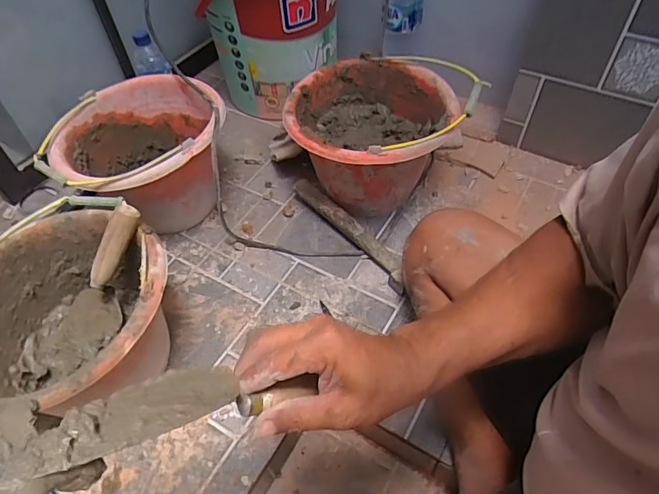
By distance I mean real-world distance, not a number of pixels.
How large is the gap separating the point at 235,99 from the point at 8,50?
49.7 cm

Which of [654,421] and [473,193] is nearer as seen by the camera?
[654,421]

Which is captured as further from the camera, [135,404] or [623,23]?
[623,23]

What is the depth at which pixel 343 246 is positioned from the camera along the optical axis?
0.86m

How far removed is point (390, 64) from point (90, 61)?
68.9cm

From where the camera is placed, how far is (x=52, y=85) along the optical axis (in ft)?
3.60

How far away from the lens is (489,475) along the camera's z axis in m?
0.55

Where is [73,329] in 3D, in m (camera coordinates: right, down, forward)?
(-0.379, 0.123, 0.691)

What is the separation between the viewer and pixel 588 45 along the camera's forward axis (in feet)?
2.90

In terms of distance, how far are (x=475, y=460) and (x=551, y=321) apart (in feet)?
0.84

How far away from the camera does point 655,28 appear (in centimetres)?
82.6

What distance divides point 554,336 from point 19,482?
391 mm

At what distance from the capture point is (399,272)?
78.2 cm

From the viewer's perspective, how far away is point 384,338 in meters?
0.39

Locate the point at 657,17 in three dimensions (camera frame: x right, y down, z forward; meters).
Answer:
(0.569, -0.399, 0.811)

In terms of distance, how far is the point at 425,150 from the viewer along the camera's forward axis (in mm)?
743

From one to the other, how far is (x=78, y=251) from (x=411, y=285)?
1.643ft

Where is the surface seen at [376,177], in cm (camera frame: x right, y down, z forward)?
(8.1, -12.0, 80.4)

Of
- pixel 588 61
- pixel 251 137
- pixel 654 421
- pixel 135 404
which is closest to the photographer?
pixel 654 421

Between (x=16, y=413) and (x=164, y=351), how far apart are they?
45.9 cm

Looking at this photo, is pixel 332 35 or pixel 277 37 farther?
pixel 332 35

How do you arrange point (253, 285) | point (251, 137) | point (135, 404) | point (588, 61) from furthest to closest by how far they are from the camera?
point (251, 137), point (588, 61), point (253, 285), point (135, 404)

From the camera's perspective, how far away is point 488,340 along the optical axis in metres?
0.39
